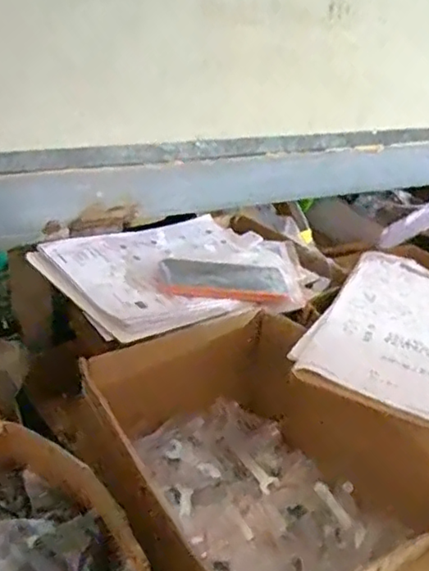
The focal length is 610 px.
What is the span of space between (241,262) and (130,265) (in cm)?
14.6

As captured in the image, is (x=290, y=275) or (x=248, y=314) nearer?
(x=248, y=314)

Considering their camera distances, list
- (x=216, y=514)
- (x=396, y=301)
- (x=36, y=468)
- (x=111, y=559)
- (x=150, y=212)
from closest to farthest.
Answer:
(x=111, y=559), (x=36, y=468), (x=216, y=514), (x=396, y=301), (x=150, y=212)

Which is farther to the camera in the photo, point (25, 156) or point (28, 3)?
point (25, 156)

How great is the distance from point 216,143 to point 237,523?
0.518m

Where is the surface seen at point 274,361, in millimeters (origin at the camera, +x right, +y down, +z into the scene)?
(73, 94, 752)

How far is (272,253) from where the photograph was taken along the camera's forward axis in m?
0.805

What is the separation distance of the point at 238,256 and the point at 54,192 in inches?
10.11

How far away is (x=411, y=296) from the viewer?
75.6 cm

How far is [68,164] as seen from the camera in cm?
78.8

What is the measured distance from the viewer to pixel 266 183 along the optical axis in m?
0.964

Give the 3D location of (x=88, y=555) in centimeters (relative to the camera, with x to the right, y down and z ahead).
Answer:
(-9.2, 19.8, 43.3)

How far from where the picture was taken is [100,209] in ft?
2.749

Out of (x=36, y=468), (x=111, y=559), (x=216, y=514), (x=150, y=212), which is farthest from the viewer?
(x=150, y=212)

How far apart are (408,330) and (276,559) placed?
283 mm

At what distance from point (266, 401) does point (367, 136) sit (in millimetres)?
501

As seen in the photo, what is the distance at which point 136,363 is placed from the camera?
2.073 ft

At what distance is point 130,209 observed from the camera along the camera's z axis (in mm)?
867

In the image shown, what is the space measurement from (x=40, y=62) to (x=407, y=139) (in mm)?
631

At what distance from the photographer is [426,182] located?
120.5 cm

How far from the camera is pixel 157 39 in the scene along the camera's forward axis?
0.839 m

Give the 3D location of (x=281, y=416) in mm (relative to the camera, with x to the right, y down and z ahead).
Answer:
(83, 163, 754)

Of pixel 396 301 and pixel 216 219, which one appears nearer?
pixel 396 301
